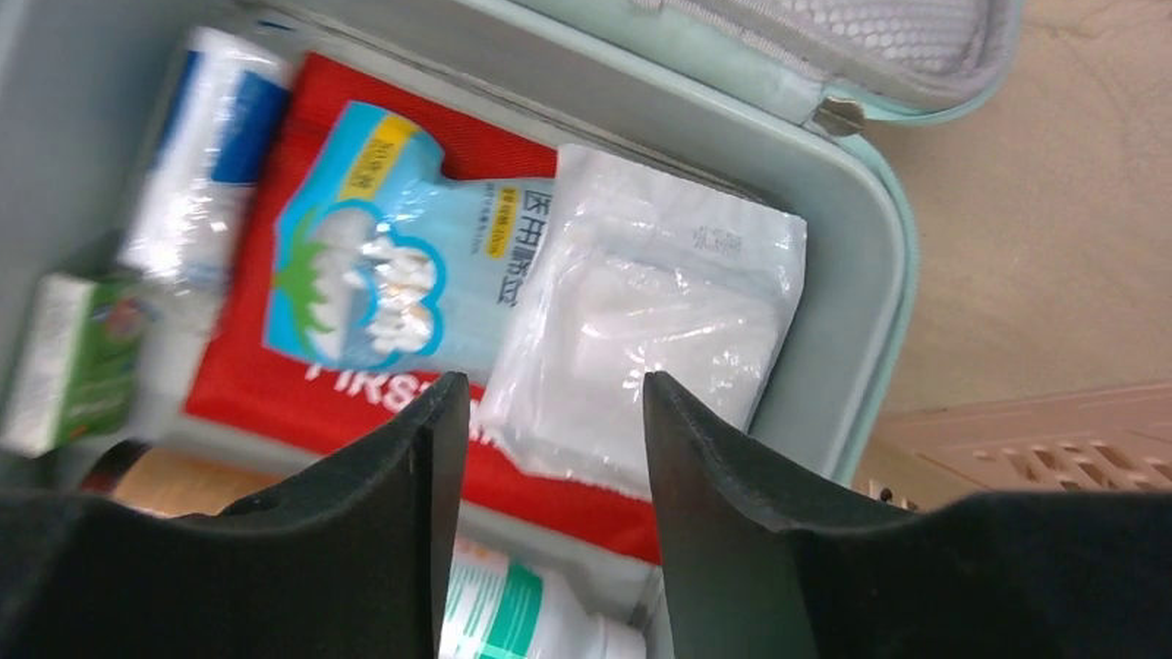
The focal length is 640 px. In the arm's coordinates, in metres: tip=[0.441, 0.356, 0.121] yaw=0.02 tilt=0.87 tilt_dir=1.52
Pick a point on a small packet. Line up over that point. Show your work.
Small packet: pixel (73, 387)
Spot straight below the gripper: (545, 360)
Offset right in the image ≈ -0.150 m
Offset up in the image ≈ -0.007 m
Image right, in the arm's axes = (cos(yaw), sin(yaw)) = (cos(0.02), sin(0.02)) = (1.000, 0.020)
Image up, in the arm's axes = (-sin(yaw), cos(yaw)) = (-0.020, 1.000)
Move = offset right * image right + offset up * image up = -0.150 * (1.000, 0.020) + (-0.007) * (-0.020, 1.000) = (-0.150, -0.010) m
New position = tip + move = (0.441, 0.356) + (-0.150, -0.010) = (0.291, 0.346) m
Distance to move = sqrt((-0.150)^2 + (-0.010)^2) = 0.150 m
Lined up before the move (within 0.02 m)? 0.150 >= 0.02, so no
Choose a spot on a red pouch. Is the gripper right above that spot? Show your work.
Red pouch: pixel (255, 394)
Spot straight below the gripper: (545, 360)
Offset right in the image ≈ -0.102 m
Offset up in the image ≈ -0.014 m
Image right, in the arm's axes = (cos(yaw), sin(yaw)) = (cos(0.02), sin(0.02)) = (1.000, 0.020)
Image up, in the arm's axes = (-sin(yaw), cos(yaw)) = (-0.020, 1.000)
Move = offset right * image right + offset up * image up = -0.102 * (1.000, 0.020) + (-0.014) * (-0.020, 1.000) = (-0.102, -0.016) m
New position = tip + move = (0.441, 0.356) + (-0.102, -0.016) = (0.339, 0.340) m
Distance to move = sqrt((-0.102)^2 + (-0.016)^2) = 0.103 m
Lined up (within 0.02 m)? 0.103 >= 0.02, so no
